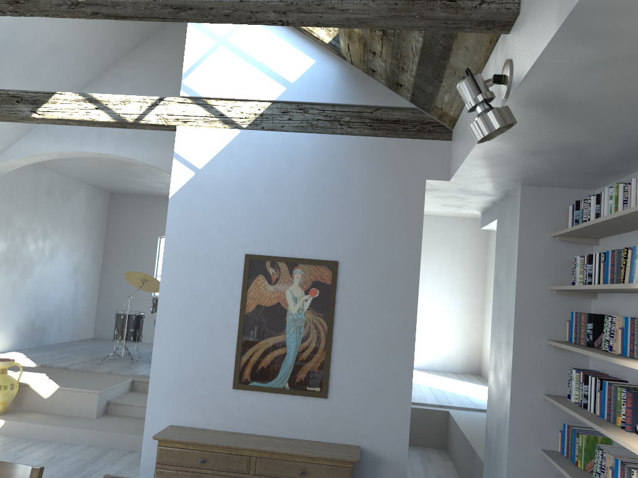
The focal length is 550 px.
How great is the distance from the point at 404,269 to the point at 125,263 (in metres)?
8.26

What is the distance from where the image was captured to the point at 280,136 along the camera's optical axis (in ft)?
14.5

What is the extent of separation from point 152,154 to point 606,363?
462 centimetres

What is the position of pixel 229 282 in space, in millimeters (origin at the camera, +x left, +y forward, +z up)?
(704, 4352, -346)

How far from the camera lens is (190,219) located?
4431 millimetres

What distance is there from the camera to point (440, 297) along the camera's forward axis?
10.5 meters

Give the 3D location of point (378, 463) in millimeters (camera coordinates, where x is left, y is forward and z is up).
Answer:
(-443, 4116, -1673)

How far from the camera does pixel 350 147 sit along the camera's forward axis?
4.37 metres

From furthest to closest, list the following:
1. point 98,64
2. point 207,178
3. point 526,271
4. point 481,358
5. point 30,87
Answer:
point 481,358 → point 98,64 → point 30,87 → point 207,178 → point 526,271

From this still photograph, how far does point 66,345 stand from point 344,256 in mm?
7236

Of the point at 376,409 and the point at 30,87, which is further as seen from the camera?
the point at 30,87

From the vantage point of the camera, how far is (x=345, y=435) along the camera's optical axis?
4157 mm

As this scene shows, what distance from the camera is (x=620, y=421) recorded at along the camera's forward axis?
3093mm

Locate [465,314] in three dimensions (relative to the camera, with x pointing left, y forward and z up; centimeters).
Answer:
(-277, 1042, -143)

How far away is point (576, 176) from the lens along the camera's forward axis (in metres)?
3.78

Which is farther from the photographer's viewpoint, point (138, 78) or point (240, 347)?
point (138, 78)

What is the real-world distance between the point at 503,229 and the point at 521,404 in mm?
1447

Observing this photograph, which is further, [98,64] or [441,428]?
[441,428]

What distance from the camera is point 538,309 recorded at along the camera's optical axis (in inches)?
162

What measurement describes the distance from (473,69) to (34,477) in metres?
3.03

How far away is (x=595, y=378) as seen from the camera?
3475mm

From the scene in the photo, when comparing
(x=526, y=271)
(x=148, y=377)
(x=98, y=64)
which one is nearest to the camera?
(x=526, y=271)

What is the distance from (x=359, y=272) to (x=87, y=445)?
3735 millimetres
